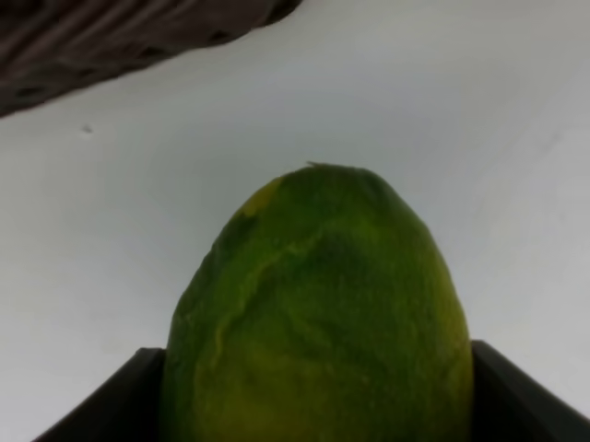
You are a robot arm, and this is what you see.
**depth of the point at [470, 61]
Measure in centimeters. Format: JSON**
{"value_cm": 16}

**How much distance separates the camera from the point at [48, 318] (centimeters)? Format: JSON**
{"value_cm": 18}

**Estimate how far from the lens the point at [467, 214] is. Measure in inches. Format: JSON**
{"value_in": 7}

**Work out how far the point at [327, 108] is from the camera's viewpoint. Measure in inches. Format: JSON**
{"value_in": 7}

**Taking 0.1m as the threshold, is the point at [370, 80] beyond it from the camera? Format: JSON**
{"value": true}

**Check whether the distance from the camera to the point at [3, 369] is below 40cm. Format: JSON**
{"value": true}

